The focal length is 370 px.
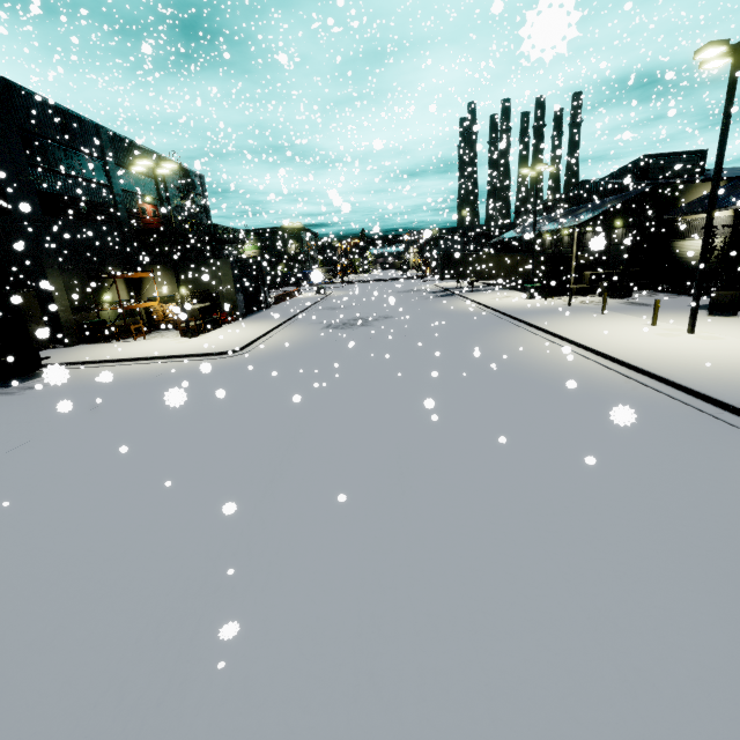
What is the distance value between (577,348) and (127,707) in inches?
633

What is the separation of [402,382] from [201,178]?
42639 millimetres

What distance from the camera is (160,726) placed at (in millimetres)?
3412

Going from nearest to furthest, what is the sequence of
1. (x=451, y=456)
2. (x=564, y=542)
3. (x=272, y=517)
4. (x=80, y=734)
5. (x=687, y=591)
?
(x=80, y=734), (x=687, y=591), (x=564, y=542), (x=272, y=517), (x=451, y=456)

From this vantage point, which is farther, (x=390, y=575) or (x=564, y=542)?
(x=564, y=542)

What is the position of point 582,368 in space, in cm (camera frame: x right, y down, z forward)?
(727, -6, 1267)

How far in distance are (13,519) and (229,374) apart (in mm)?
9051

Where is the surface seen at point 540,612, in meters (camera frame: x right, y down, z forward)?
(1.95, 2.77, 4.23)

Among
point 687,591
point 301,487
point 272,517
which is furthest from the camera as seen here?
point 301,487

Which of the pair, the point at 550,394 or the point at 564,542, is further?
the point at 550,394

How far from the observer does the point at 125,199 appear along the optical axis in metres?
29.8

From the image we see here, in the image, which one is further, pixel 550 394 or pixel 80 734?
pixel 550 394

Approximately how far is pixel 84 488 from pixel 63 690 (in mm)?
4688

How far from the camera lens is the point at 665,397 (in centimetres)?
980

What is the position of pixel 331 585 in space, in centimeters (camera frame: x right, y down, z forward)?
(-50, 278, 478)

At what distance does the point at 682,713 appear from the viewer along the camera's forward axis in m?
3.22

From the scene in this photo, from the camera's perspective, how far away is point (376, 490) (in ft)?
22.0

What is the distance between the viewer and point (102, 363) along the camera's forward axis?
61.8 ft

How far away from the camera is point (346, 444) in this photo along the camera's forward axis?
855 centimetres

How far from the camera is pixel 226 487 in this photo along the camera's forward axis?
7203mm

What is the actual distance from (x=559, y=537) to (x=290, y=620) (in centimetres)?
381

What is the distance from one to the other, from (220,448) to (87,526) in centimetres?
294

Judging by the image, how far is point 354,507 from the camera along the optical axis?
6312mm
